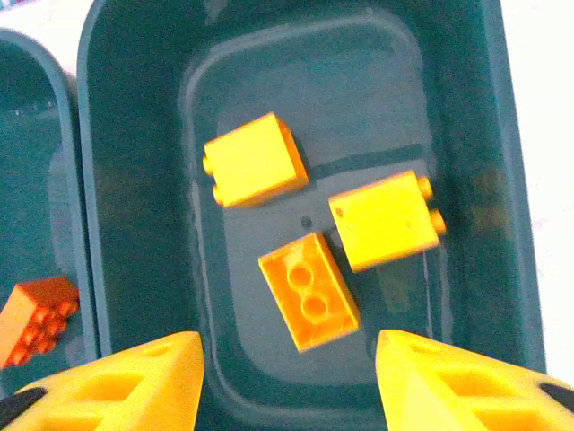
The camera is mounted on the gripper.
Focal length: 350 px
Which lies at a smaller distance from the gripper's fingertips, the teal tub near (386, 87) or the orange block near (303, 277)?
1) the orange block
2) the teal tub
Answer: 1)
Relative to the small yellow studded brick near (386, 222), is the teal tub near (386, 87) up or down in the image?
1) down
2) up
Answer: 2)
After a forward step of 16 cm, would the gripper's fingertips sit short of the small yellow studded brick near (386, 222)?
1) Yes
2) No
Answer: 2)
